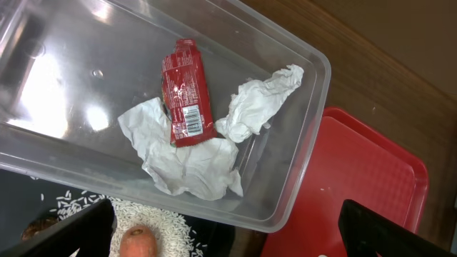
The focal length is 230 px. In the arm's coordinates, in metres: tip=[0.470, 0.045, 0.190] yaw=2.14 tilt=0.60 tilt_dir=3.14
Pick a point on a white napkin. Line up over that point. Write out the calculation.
White napkin: at (191, 168)
Going straight down, the gripper lands at: (175, 165)
Error right in the image: about 0.018 m
Error up in the image: about -0.005 m
Image right, in the arm's axes = (cos(yaw), sin(yaw)) = (cos(2.14), sin(2.14)) = (-0.539, 0.842)
Image up, in the arm's axes = (-sin(yaw), cos(yaw)) = (-0.842, -0.539)
Move = error right * image right + error up * image up = 0.018 * (-0.539, 0.842) + (-0.005) * (-0.842, -0.539) = (-0.005, 0.018) m
Target = tip + move = (0.470, 0.045) + (-0.005, 0.018) = (0.465, 0.063) m
Distance to move = sqrt((-0.005)^2 + 0.018^2) = 0.019 m
Lined up already (within 0.02 m)? 0.019 < 0.02, so yes
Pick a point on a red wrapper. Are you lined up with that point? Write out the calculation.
Red wrapper: at (184, 89)
Going straight down, the gripper lands at: (175, 165)
Error right in the image: about 0.007 m
Error up in the image: about 0.081 m
Image right, in the arm's axes = (cos(yaw), sin(yaw)) = (cos(2.14), sin(2.14)) = (-0.539, 0.842)
Image up, in the arm's axes = (-sin(yaw), cos(yaw)) = (-0.842, -0.539)
Move = error right * image right + error up * image up = 0.007 * (-0.539, 0.842) + 0.081 * (-0.842, -0.539) = (-0.072, -0.038) m
Target = tip + move = (0.470, 0.045) + (-0.072, -0.038) = (0.398, 0.007) m
Distance to move = sqrt((-0.072)^2 + (-0.038)^2) = 0.081 m
Lined up (within 0.02 m)? 0.081 >= 0.02, so no
